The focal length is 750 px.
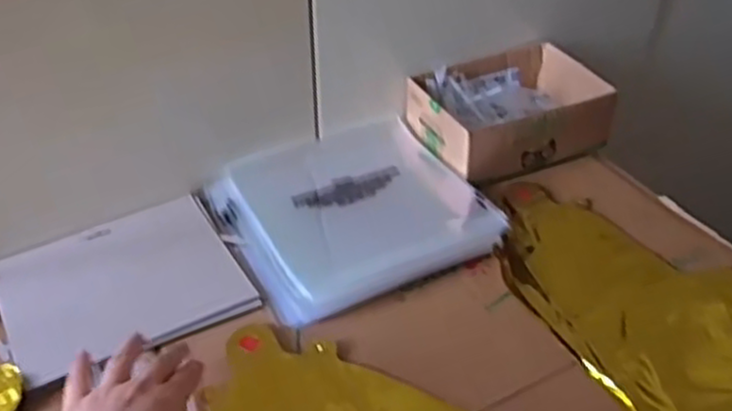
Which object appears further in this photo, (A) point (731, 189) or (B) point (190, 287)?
(A) point (731, 189)

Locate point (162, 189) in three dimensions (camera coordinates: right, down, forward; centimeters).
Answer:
(-20.2, -1.6, 75.0)

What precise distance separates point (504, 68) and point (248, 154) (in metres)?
0.313

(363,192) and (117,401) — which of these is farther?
(363,192)

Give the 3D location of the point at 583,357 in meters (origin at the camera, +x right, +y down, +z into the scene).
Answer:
(0.176, 0.123, 0.608)

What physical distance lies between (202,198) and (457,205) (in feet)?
0.910

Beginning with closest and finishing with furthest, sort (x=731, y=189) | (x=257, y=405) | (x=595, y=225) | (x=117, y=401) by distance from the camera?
(x=117, y=401), (x=257, y=405), (x=595, y=225), (x=731, y=189)

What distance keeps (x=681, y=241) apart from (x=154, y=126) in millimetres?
523

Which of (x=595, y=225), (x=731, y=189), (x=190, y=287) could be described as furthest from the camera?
(x=731, y=189)

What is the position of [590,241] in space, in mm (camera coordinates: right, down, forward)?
(212, 34, 713)

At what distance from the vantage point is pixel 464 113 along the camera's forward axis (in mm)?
814

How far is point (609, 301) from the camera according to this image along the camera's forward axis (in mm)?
659

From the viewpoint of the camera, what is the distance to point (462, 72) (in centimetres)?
84.0

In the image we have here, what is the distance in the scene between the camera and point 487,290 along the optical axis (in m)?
0.667

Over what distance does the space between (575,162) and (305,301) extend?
350 mm

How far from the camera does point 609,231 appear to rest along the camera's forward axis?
2.391ft

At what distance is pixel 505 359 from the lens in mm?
631

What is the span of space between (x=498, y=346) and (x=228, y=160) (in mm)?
323

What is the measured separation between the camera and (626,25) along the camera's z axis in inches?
37.00

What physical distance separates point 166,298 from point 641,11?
2.194ft

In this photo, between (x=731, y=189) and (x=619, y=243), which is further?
(x=731, y=189)

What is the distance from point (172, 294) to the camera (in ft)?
2.164

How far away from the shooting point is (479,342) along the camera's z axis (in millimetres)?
643
